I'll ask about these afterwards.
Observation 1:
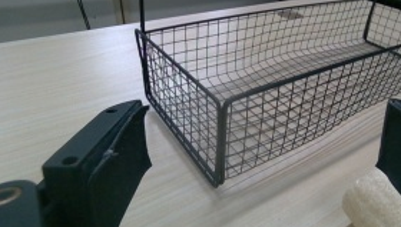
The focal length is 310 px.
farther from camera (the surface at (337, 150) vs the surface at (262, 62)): The surface at (262, 62)
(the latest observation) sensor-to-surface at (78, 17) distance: 130.7 cm
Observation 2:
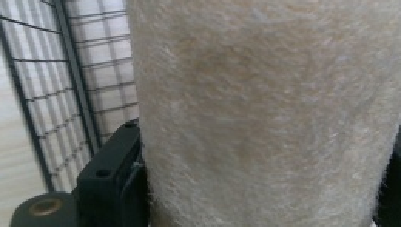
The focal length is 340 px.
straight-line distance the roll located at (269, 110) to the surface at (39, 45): 16.8 cm
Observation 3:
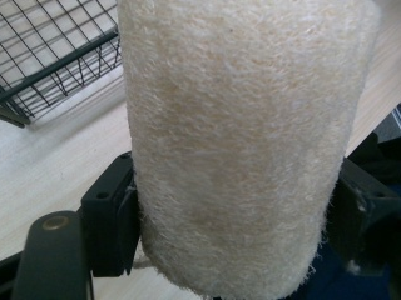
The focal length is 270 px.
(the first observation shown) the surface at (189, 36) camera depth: 48.7 cm
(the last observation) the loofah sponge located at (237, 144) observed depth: 5.2 cm
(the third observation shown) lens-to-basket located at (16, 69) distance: 19.0 cm
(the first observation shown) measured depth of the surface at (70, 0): 126.1 cm
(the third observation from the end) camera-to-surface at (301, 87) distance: 35.6 cm
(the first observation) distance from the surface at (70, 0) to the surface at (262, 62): 110.3 cm
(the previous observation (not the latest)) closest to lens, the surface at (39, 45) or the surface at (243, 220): The surface at (243, 220)
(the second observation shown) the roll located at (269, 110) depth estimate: 5.1 cm
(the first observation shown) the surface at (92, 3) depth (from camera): 130.3 cm
